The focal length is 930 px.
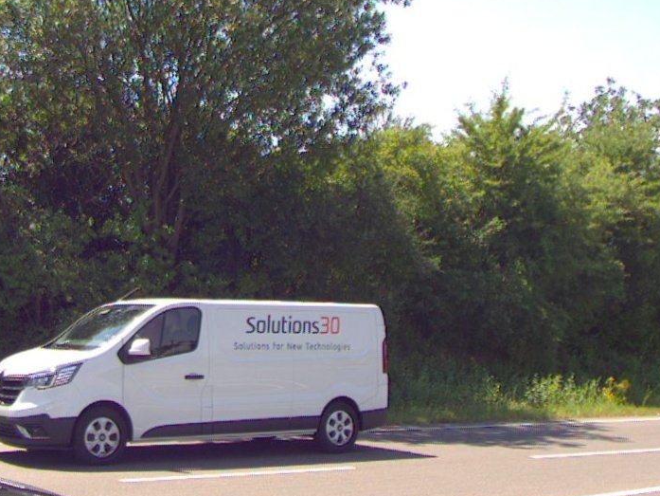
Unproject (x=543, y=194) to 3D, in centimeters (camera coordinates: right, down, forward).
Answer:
(544, -128, 2700)

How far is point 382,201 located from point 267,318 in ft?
38.2

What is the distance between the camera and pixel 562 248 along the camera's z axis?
27000mm

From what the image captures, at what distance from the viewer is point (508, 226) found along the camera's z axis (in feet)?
91.6

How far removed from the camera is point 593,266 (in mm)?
30532

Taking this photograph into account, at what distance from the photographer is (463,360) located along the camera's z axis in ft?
86.3

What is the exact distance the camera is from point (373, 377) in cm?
1307

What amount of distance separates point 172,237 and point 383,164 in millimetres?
6413

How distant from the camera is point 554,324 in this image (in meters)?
26.2

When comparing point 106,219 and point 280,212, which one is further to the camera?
point 280,212

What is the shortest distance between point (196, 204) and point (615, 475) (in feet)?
40.9

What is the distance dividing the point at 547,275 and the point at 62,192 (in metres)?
14.1

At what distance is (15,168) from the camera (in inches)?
837

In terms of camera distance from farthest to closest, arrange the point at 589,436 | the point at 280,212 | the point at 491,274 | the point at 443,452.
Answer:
the point at 491,274
the point at 280,212
the point at 589,436
the point at 443,452

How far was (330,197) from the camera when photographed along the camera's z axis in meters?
21.8

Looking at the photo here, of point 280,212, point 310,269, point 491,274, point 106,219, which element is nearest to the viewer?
point 106,219

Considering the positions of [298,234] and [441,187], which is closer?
[298,234]

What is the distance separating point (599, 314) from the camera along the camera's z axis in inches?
1243

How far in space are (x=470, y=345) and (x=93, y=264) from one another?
39.5 feet

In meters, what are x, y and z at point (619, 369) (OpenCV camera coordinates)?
(7.85, 3.33, 28.48)

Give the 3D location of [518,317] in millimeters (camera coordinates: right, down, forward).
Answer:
(4811, 1816, 26466)

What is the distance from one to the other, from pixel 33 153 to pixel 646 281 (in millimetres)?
20519

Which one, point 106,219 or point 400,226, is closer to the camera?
point 106,219
